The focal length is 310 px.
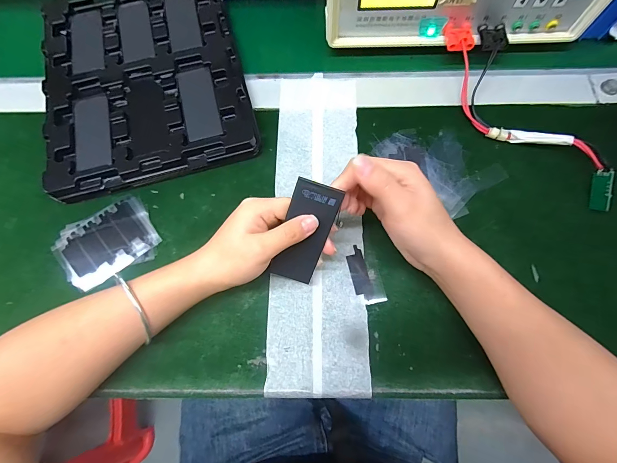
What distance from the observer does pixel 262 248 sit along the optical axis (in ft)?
0.78

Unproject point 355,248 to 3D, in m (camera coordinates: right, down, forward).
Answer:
(0.047, 0.017, 0.306)

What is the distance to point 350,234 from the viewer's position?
310mm

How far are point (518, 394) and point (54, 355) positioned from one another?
0.35 metres

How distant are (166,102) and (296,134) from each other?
14.5 cm

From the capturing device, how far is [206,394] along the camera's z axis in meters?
0.27

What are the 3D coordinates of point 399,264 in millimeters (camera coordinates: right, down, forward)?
(89, 32, 300)

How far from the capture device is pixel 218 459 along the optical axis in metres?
0.41

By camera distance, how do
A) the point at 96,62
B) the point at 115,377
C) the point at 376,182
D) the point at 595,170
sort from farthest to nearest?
the point at 96,62, the point at 595,170, the point at 115,377, the point at 376,182

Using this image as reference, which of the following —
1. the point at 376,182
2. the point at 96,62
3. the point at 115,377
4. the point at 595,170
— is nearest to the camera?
the point at 376,182

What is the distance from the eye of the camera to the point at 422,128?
1.125 feet

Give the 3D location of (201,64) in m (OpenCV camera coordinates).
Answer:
(-0.123, -0.191, 0.352)

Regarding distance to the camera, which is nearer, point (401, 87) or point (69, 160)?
point (69, 160)

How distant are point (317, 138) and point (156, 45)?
0.22m

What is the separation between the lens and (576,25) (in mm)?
336

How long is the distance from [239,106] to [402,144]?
182 mm

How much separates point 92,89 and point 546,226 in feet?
1.67

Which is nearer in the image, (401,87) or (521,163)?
(521,163)

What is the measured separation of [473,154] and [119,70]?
408 millimetres

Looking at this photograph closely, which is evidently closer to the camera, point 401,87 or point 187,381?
point 187,381

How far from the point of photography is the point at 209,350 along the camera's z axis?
0.918 ft

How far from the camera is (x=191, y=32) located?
36.6 cm

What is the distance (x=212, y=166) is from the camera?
0.33m
